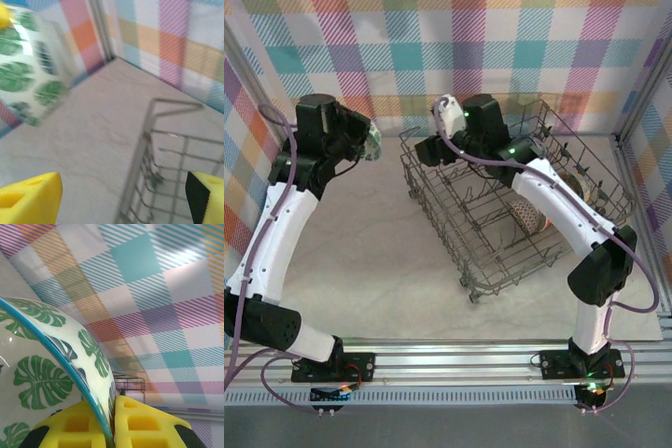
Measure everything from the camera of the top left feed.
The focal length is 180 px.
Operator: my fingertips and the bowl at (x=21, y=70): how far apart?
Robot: 109 millimetres
